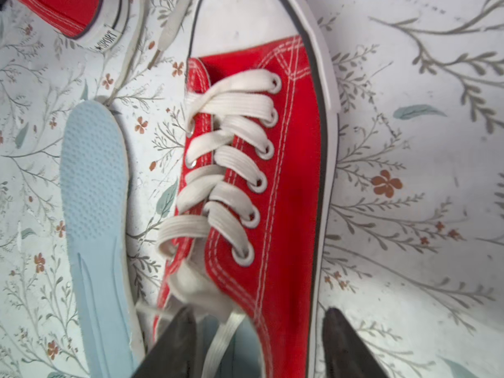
Moving at the same steady speed straight from the camera, which could the gripper reach first, the light-blue insole near (93, 171) or the red shoe near (242, 237)?
Options: the red shoe | the light-blue insole
the red shoe
If a background remover erased everything farther away than the nearer of the light-blue insole near (93, 171) and the red shoe near (242, 237), would the light-blue insole near (93, 171) survive?
Options: no | yes
no
Which way should the camera turn, right or left, for the light-blue insole near (93, 171) to leave the frame before whatever is at the centre of the current view does?
Options: right | left
right
In a mirror-image copy of this picture, where would the light-blue insole near (93, 171) be relative to the red shoe near (242, 237): left or right?
Options: right | left
right
